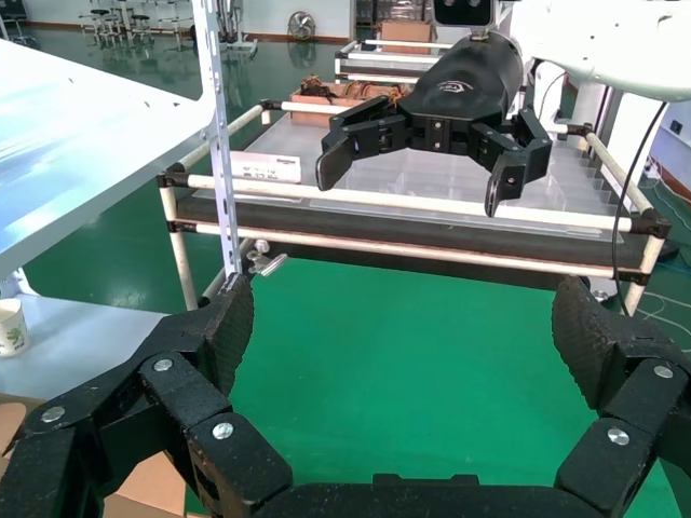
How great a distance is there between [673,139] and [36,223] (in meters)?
3.58

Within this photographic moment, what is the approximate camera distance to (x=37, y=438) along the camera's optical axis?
90 millimetres

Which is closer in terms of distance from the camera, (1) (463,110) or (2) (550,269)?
(1) (463,110)

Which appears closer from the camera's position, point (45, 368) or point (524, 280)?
point (45, 368)

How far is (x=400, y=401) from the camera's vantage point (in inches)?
23.46

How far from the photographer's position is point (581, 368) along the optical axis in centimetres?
13.1

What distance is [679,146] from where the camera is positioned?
2859 mm

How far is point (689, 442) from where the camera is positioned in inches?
3.74

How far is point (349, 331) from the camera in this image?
70.7cm

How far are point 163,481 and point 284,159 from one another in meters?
0.80

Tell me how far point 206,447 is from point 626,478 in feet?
0.24

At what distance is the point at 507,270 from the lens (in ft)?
3.31

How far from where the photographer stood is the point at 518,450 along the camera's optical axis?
0.53 metres

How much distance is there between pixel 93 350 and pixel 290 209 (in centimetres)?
48.1

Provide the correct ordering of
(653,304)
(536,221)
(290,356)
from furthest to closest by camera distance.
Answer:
(653,304), (536,221), (290,356)

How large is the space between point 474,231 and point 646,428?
0.94 meters

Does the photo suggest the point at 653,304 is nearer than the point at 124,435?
No

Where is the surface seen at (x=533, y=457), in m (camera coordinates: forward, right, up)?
(0.525, 0.219, -0.230)

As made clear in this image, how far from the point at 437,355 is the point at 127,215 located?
246.1cm

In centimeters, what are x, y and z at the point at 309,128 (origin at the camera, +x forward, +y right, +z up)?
(148.0, -11.0, 40.5)

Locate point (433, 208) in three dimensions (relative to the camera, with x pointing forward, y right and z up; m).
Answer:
(0.971, 0.185, 0.105)

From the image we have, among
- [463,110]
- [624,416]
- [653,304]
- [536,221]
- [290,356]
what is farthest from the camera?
[653,304]

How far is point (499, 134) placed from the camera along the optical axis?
0.964ft
